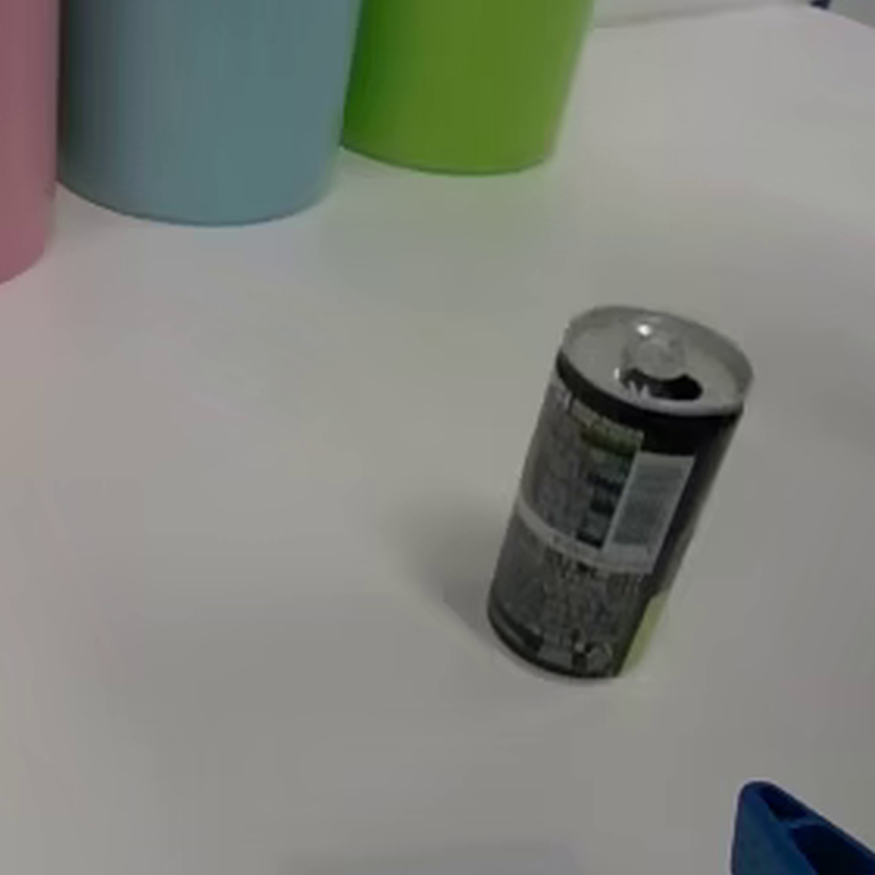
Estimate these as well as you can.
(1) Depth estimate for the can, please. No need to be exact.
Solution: 32 cm
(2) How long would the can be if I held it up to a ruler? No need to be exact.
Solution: 11 cm
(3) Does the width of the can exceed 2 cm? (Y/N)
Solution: Y
